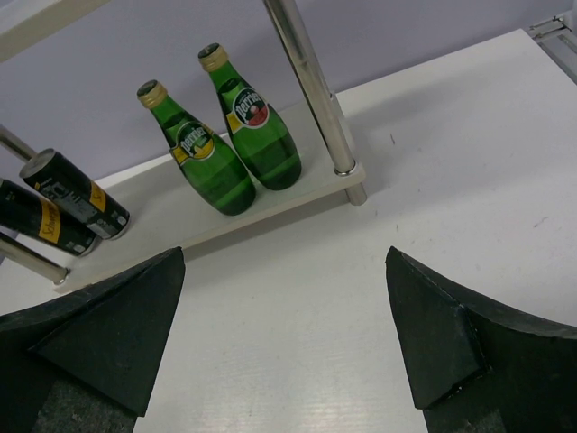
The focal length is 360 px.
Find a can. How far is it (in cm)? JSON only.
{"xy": [49, 171], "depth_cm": 44.6}
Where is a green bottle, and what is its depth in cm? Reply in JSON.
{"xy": [209, 164], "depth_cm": 40.4}
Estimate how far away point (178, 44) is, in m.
0.592
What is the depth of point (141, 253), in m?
0.498
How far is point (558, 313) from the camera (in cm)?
32.0
